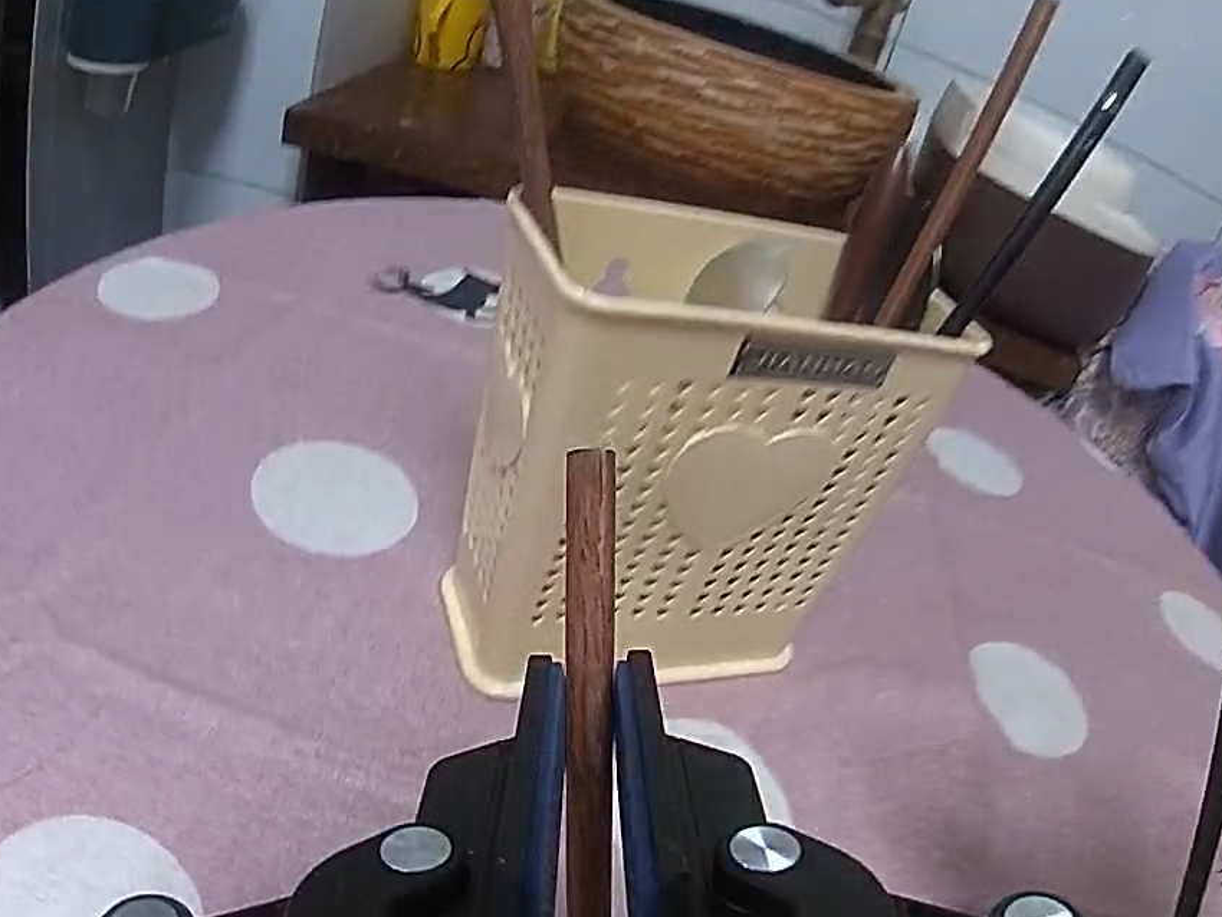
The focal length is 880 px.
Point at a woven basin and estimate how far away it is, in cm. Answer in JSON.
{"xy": [768, 124], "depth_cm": 72.1}
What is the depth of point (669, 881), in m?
0.074
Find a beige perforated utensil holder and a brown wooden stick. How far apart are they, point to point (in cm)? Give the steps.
Beige perforated utensil holder: pixel (759, 434), depth ~ 24.4 cm
Brown wooden stick: pixel (975, 143), depth ~ 26.3 cm
Offset across the image ~ 12.9 cm
Depth offset = 26.3 - 24.4 = 1.9 cm
Distance = sqrt(offset across the image**2 + depth offset**2) = sqrt(12.9**2 + 1.9**2) = 13.0 cm
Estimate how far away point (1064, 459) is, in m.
0.563
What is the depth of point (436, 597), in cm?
32.3
